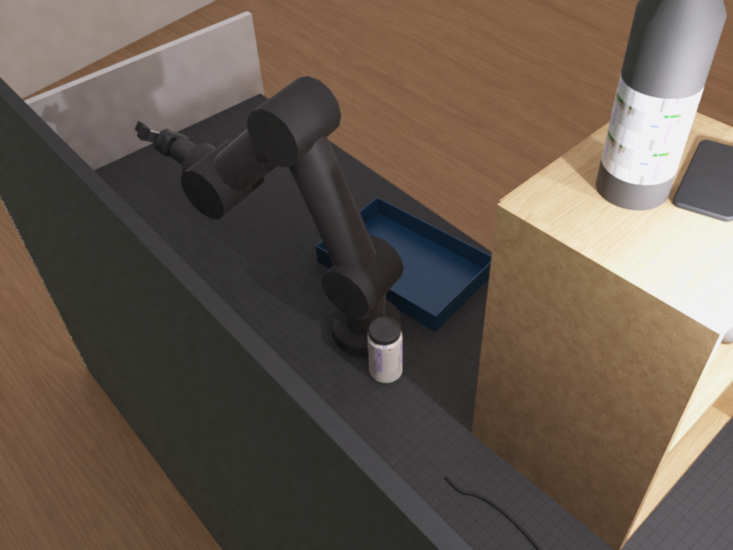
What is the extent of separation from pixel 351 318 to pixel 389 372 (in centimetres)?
12.6

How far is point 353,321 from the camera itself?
1383mm

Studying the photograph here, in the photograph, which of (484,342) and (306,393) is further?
(484,342)

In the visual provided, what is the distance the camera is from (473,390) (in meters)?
1.346

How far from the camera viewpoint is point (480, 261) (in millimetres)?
1550

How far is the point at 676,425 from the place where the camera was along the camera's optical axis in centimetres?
88.1

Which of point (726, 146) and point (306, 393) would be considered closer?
point (306, 393)

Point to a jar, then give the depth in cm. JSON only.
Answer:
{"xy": [385, 350], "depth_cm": 128.8}

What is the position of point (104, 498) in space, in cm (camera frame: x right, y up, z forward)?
(-67.3, -57.5, 191.2)

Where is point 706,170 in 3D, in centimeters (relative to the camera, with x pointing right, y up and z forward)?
(42.6, 13.2, 93.4)

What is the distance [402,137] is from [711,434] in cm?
194.9

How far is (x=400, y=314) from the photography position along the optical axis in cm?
148.1

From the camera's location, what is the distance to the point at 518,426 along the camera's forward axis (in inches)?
45.41

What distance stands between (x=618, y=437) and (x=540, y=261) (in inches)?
10.55

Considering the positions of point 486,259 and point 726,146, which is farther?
point 486,259

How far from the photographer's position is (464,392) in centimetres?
134.4

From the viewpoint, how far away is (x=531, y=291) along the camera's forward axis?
95.4cm

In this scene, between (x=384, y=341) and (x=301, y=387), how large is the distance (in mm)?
580
